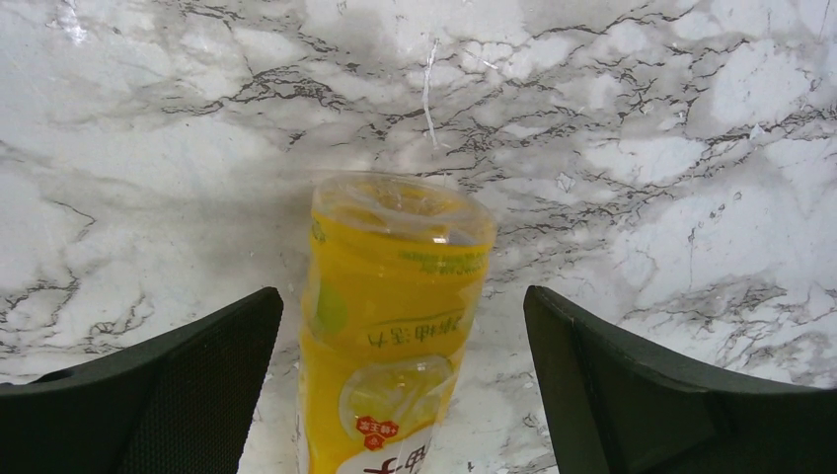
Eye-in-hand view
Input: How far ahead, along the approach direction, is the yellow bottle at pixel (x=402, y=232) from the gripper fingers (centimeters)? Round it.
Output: Still 1cm.
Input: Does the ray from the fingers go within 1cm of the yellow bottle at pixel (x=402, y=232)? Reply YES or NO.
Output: NO
